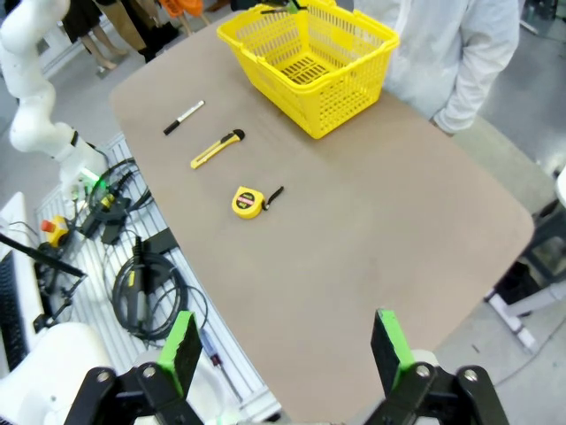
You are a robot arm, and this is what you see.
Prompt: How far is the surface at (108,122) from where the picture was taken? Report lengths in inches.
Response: I'd say 93.1 inches.

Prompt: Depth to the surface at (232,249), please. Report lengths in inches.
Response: About 24.1 inches.

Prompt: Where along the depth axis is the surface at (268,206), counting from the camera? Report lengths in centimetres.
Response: 63.2 centimetres.

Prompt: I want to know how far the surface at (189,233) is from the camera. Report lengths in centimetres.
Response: Somewhere near 64.6 centimetres.

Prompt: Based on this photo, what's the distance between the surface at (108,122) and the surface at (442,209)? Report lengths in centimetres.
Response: That's roughly 266.2 centimetres.

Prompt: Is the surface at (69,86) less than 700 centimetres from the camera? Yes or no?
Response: Yes.

